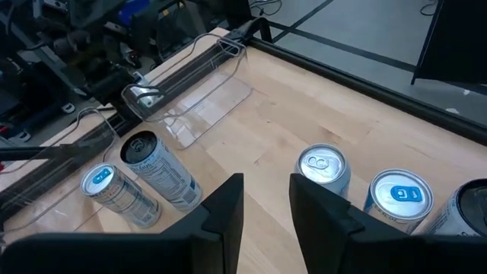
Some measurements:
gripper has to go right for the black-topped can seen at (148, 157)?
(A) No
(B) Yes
A
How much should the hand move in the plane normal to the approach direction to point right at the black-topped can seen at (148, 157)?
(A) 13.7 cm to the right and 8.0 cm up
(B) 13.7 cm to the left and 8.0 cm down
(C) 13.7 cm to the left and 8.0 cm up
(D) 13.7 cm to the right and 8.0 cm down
B
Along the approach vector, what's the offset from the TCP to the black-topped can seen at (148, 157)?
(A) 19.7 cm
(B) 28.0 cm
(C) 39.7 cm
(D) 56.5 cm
A
